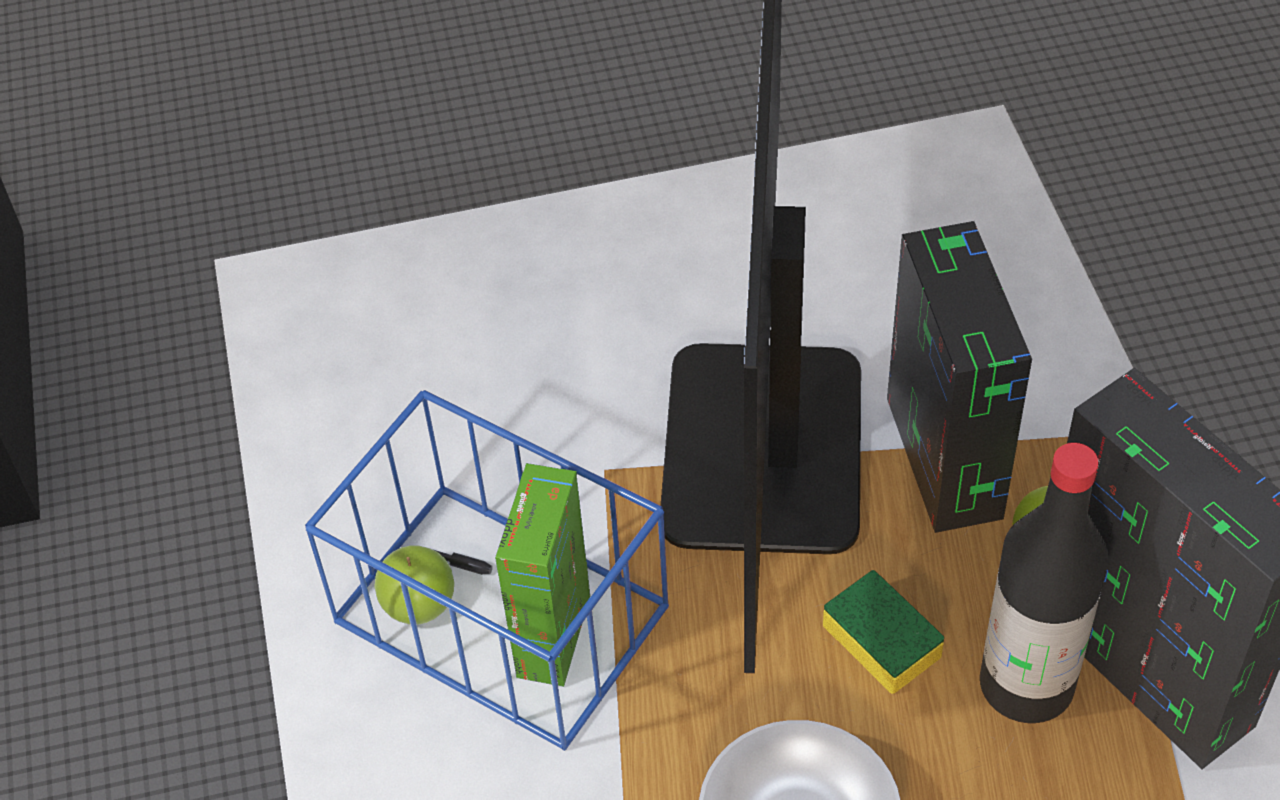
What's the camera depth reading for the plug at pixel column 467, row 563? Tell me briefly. About 5.6 ft.
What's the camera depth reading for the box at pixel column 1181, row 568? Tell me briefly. About 4.7 ft.
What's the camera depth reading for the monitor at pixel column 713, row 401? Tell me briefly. About 5.9 ft.
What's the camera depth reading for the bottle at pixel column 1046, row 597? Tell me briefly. About 4.8 ft.
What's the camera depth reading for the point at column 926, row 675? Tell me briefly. About 5.4 ft.
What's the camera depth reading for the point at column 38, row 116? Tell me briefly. About 10.0 ft.
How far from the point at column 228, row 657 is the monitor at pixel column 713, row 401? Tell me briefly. About 3.0 ft apart.
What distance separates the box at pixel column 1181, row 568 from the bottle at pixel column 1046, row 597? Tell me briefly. It comes to 0.3 ft.
